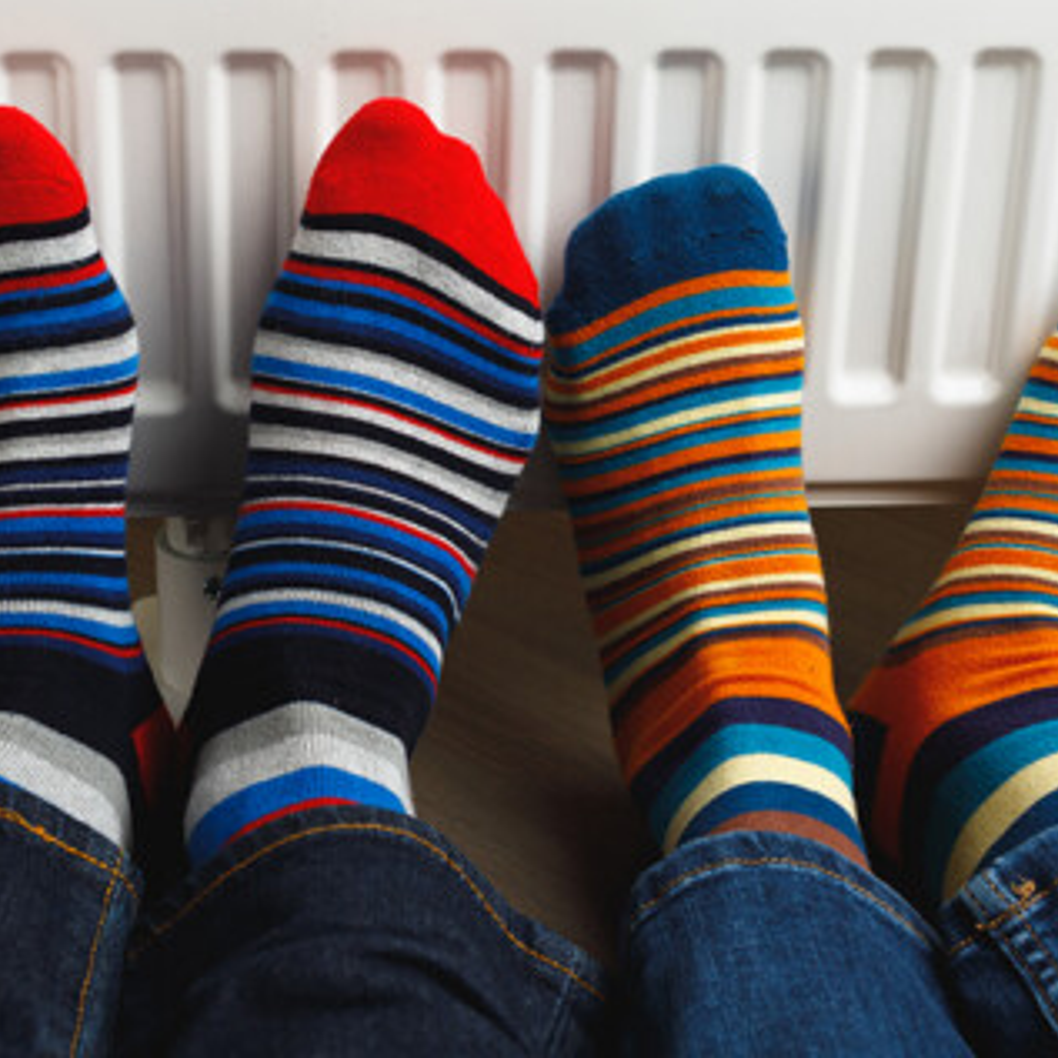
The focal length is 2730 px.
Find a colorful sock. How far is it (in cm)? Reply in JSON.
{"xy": [362, 475], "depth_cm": 106.2}
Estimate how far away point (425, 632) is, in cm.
104.7
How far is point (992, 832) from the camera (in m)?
1.005
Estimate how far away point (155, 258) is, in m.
1.020
